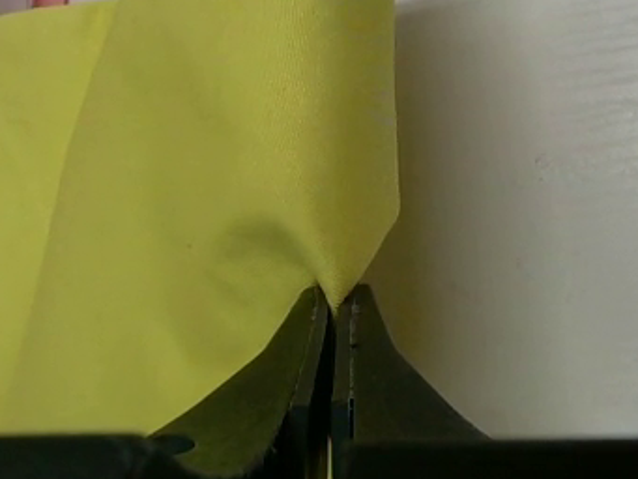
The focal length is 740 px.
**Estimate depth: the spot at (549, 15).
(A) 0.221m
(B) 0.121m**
A

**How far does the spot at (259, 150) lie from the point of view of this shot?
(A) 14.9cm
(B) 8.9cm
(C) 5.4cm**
A

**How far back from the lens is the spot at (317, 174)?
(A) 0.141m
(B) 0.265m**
A

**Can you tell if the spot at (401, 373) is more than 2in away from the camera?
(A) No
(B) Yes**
B

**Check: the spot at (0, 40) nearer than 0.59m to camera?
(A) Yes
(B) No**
A

